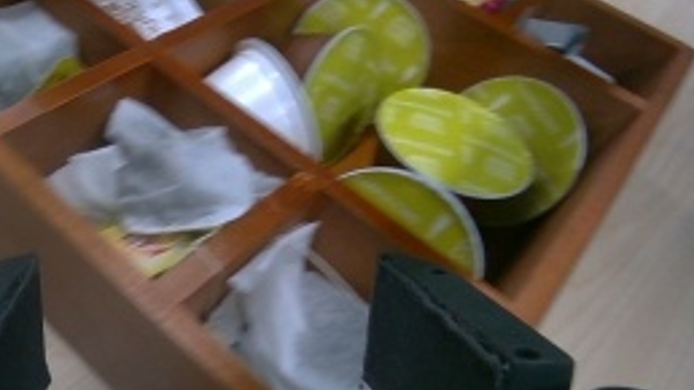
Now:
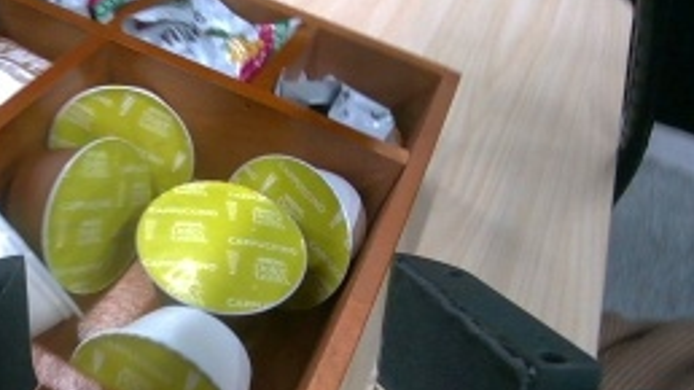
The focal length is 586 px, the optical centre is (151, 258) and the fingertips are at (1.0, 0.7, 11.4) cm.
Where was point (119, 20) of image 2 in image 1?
out of view
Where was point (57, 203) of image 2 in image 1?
[320, 69]
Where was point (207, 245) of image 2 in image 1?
[444, 137]
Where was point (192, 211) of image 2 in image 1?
[430, 108]
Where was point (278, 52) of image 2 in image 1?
[513, 0]
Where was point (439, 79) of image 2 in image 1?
[675, 52]
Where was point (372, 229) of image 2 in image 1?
[593, 165]
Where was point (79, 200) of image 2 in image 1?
[334, 74]
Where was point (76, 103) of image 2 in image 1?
[331, 0]
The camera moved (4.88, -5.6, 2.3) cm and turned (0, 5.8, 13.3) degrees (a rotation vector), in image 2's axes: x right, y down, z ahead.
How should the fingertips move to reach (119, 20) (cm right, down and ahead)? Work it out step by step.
In image 1: out of view, so can't triangulate
Estimated depth: about 23.0 cm
Right of the camera = (x - centre x) * depth / focal length = (119 - 151) * 23.0 / 586 = -1.3 cm
Down from the camera = (y - centre y) * depth / focal length = (20 - 258) * 23.0 / 586 = -9.3 cm
Offset = (right, down, depth) - fingertips = (-1.3, -9.3, 23.0) - (1.0, 0.7, 11.4) = (-2.3, -10.0, 11.6) cm
Between the fingers? no
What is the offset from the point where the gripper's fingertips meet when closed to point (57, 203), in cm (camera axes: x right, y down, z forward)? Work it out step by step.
In image 1: (320, 69)
Lens distortion: small
Corrected for the turn = (320, 69) rotated by (0, -5.8, -13.3) degrees = (211, 46)
Disparity in y = 46 - 203 = -157 px
Pixels from centre = 46 - 258 = -212 px
Depth = (focal length * move down - pixels from centre * move ahead) / disparity = (586 * (-5.6) - (-212) * 2.3) / (-157) = (-3281.6 - (-487.6)) / (-157) = -2794 / (-157) = 17.8 cm
Right of the camera = (x - centre x) * depth / focal length = (57 - 151) * 17.8 / 586 = -2.9 cm
Down from the camera = (y - centre y) * depth / focal length = (203 - 258) * 17.8 / 586 = -1.7 cm
Offset = (right, down, depth) - fingertips = (-2.9, -1.7, 17.8) - (1.0, 0.7, 11.4) = (-3.9, -2.4, 6.4) cm
Between the fingers? no
